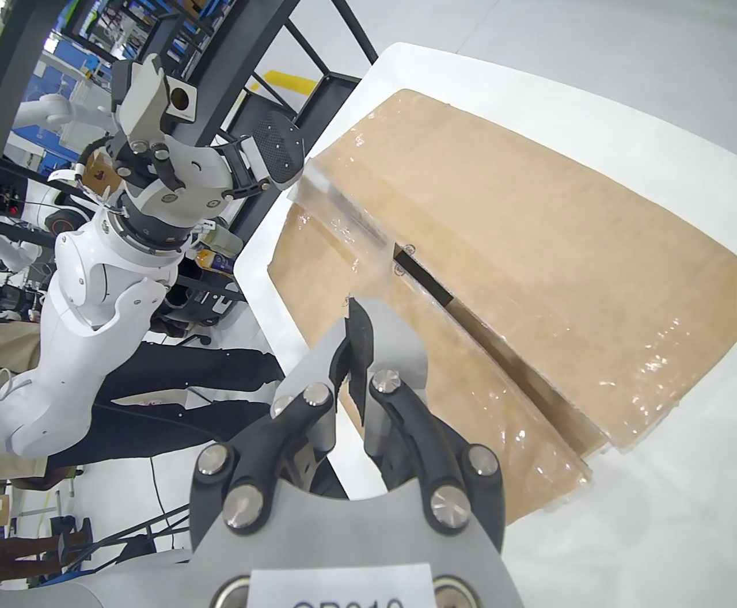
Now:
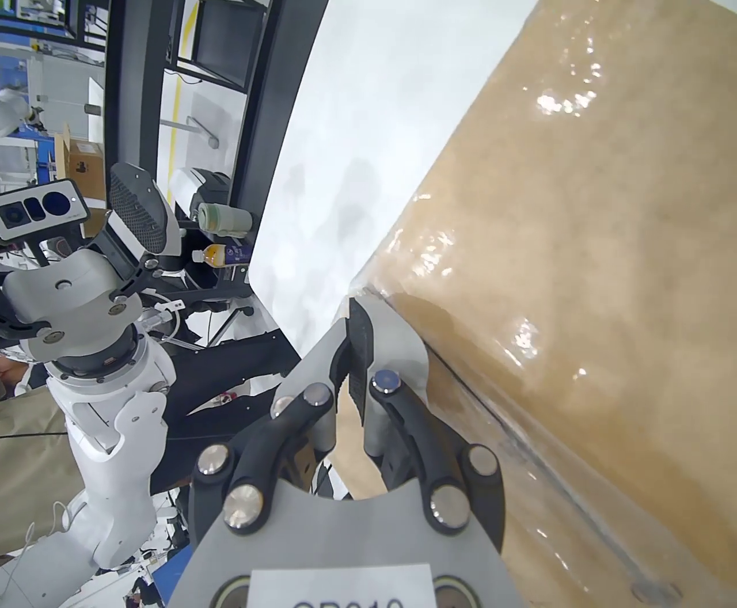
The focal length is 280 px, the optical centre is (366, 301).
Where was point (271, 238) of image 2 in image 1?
[263, 239]
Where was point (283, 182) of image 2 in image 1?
[283, 203]
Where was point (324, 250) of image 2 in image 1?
hidden
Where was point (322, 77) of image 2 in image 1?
[325, 148]
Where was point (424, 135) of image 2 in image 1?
hidden
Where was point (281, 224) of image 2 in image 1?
[273, 230]
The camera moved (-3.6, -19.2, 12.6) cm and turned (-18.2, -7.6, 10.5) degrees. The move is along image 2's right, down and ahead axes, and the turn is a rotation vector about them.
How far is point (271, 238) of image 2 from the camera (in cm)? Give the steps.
Match in image 1: (263, 239)
Lens distortion: small
Corrected for the turn = (263, 239) rotated by (18.2, 7.6, -10.5) degrees = (275, 160)
Parallax in y = 160 - 238 = -78 px
Pixels from centre = 160 - 301 = -141 px
Depth = (focal length * move down - pixels from centre * move ahead) / parallax = (280 * (-19.2) - (-141) * 12.6) / (-78) = (-5376 - (-1776.6)) / (-78) = -3599.4 / (-78) = 46.1 cm
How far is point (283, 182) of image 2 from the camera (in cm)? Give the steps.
Match in image 1: (283, 203)
Lens distortion: small
Corrected for the turn = (283, 203) rotated by (18.2, 7.6, -10.5) degrees = (284, 110)
Parallax in y = 110 - 182 = -72 px
Pixels from centre = 110 - 301 = -191 px
Depth = (focal length * move down - pixels from centre * move ahead) / parallax = (280 * (-19.2) - (-191) * 12.6) / (-72) = (-5376 - (-2406.6)) / (-72) = -2969.4 / (-72) = 41.2 cm
